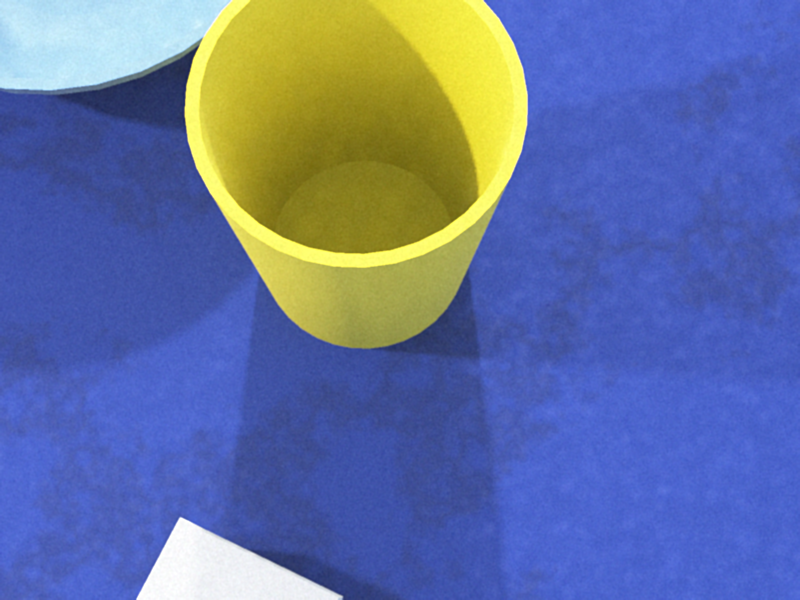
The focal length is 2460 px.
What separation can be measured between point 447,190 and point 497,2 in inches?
2.51

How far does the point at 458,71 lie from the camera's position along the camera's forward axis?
0.600m

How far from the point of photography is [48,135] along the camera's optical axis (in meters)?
0.672

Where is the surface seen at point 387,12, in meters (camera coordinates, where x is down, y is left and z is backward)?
(-0.069, 0.003, -0.593)

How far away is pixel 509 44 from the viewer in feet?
1.862

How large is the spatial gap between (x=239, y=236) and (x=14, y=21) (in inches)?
5.22

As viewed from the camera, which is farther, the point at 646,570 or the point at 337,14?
the point at 646,570

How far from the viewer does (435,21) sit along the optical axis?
0.588 meters

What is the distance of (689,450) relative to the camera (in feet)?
2.114

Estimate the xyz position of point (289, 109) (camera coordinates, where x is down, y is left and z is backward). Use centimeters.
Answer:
(-4.9, 2.8, -62.6)

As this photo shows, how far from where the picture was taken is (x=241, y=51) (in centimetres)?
58.4

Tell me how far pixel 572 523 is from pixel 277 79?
0.455 ft

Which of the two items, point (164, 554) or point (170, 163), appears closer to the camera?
point (164, 554)

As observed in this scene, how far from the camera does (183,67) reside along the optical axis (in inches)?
26.69

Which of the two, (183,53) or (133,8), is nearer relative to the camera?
(183,53)

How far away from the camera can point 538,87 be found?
0.676m

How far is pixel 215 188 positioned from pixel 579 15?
164 millimetres

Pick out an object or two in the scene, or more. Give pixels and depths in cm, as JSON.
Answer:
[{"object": "cup", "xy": [358, 151], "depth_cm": 66.0}]
